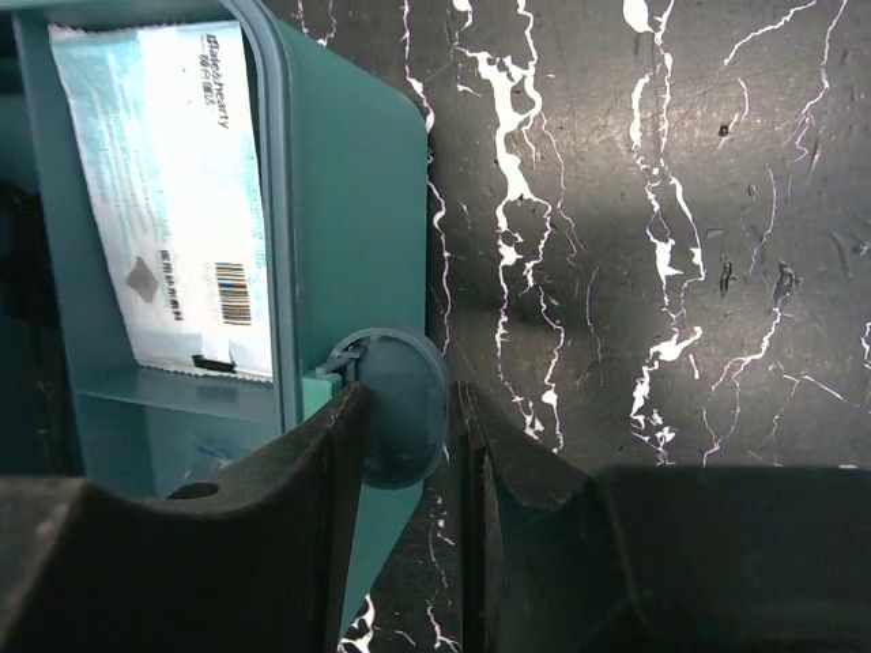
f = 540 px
Fingertips to the teal container at x=340, y=136: how far?
Answer:
approx 7.3 cm
